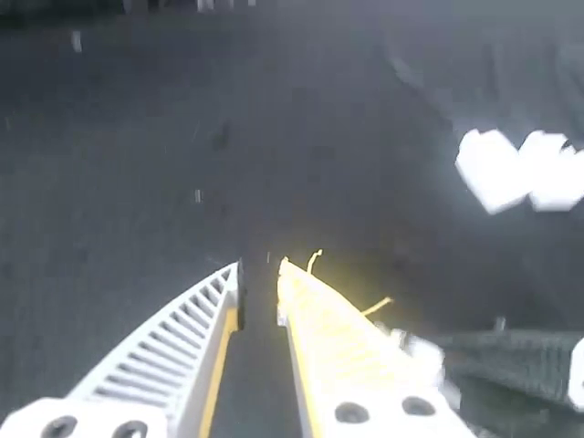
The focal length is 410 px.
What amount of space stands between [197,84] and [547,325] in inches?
12.08

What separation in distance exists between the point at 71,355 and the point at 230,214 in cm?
12.2

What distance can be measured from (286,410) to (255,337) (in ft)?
0.135

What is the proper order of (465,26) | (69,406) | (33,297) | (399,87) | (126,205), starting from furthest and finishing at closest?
(465,26) → (399,87) → (126,205) → (33,297) → (69,406)

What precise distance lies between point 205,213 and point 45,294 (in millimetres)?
104

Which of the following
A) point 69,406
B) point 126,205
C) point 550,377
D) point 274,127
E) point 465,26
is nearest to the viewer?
point 69,406

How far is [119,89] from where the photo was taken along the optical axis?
338mm

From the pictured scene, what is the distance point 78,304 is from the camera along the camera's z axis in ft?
0.786

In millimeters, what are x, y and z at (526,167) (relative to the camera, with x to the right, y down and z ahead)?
(187, -35, 320)

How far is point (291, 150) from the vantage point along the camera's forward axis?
316mm

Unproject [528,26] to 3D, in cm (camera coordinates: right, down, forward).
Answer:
(25.3, -19.1, 42.4)

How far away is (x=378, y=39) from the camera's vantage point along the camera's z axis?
1.308 feet

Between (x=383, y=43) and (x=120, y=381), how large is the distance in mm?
390

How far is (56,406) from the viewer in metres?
0.071

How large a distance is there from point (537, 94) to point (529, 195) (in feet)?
0.386

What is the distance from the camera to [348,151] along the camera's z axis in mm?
320

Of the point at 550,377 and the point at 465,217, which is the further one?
the point at 465,217

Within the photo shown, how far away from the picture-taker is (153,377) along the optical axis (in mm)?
85

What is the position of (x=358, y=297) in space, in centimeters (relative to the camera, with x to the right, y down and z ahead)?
(4.7, 5.2, 25.6)

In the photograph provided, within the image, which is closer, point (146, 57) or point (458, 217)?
point (458, 217)

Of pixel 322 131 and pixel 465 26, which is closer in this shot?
pixel 322 131

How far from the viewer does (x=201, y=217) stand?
0.906 feet

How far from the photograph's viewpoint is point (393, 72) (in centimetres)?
37.3
